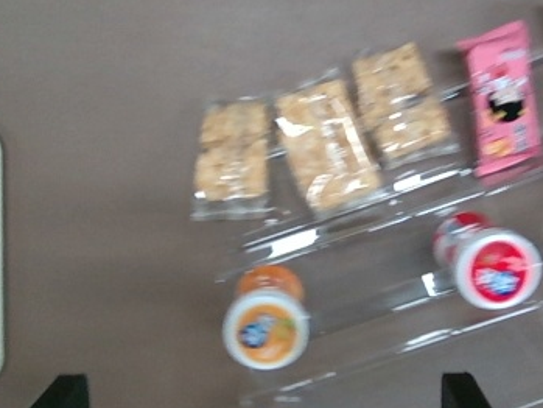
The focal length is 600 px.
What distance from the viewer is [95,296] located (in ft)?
1.976

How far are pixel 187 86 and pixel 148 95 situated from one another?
0.124ft

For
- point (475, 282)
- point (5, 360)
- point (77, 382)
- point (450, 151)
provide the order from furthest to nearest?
point (5, 360)
point (450, 151)
point (475, 282)
point (77, 382)

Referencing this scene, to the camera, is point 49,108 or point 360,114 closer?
point 360,114

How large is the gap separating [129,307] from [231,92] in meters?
0.232

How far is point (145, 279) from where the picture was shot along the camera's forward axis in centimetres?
59.7

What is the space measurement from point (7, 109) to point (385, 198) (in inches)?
14.43

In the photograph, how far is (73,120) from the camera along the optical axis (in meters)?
0.574

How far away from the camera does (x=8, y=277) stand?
60.3 cm

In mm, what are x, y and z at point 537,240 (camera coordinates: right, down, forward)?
(261, 36, 573)

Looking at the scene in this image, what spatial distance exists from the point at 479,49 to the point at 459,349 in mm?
296

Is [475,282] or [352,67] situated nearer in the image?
[475,282]

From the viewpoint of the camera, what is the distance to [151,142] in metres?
0.575

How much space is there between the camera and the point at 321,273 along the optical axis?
58.4 centimetres

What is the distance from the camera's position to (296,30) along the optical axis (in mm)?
551

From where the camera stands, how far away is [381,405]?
1.992ft

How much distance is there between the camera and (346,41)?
0.551 metres

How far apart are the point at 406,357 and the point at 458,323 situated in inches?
2.42

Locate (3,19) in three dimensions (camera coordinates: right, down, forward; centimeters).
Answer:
(-24.8, -17.2, 56.2)

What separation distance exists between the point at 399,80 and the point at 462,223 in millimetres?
142

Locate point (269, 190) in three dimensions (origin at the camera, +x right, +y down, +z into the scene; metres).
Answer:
(-0.001, -0.013, 0.574)

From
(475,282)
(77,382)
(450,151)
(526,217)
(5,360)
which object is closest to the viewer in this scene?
(77,382)

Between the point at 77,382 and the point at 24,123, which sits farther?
the point at 24,123
